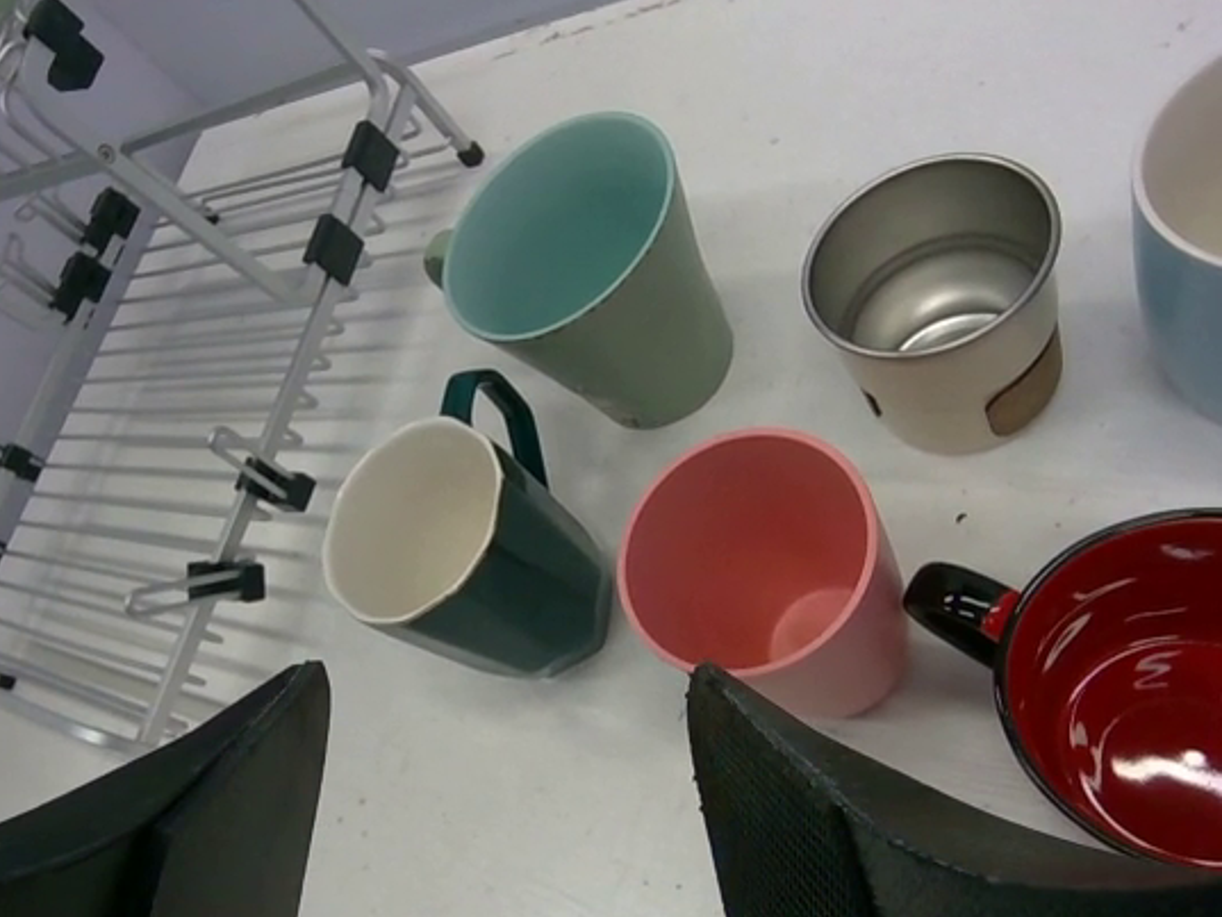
Measured across, the teal-lined mug at (572,267) comes to 99 mm.
Ranking the red mug at (1102,654) and the pink cup at (758,567) by depth, the farther comes out as the pink cup.
Comparing the teal-lined mug at (572,267) and the small steel-lined cup at (931,267), the smaller distance from the camera belongs to the small steel-lined cup.
